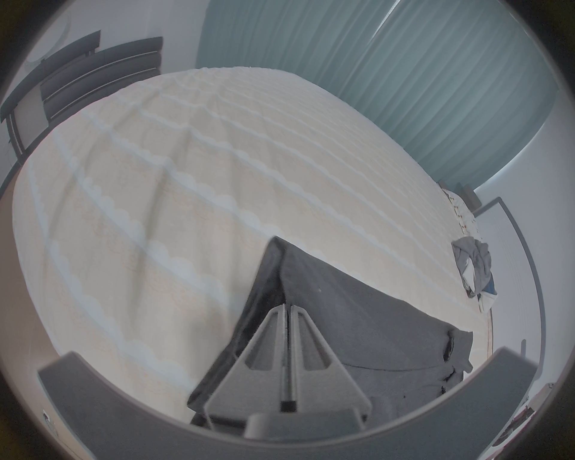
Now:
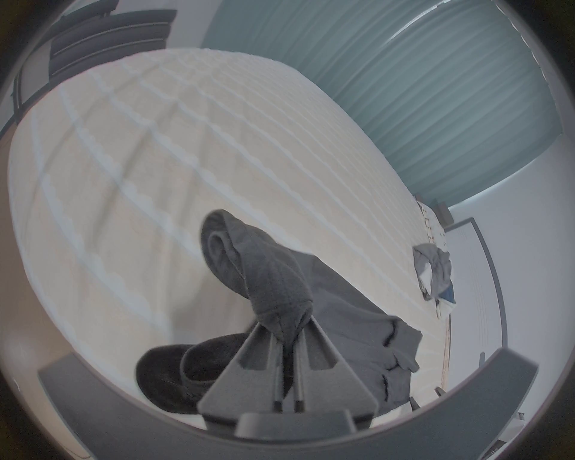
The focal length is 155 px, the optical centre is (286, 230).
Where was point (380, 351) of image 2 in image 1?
[440, 366]
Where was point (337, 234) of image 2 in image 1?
[391, 253]
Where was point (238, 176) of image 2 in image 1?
[283, 211]
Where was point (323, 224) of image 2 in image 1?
[377, 246]
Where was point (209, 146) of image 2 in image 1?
[242, 179]
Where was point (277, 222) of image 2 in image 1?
[336, 258]
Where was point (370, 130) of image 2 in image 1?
[382, 123]
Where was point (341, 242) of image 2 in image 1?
[396, 261]
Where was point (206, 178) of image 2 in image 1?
[248, 221]
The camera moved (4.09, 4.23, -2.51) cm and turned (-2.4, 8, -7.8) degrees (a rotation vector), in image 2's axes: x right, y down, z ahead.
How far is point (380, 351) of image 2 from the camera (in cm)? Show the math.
Match in image 1: (440, 366)
Lens distortion: too large to triangulate
Depth by eye ≈ 19.6 cm
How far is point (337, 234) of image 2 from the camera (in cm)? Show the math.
Match in image 1: (391, 253)
Lens distortion: too large to triangulate
Depth by eye ≈ 27.3 cm
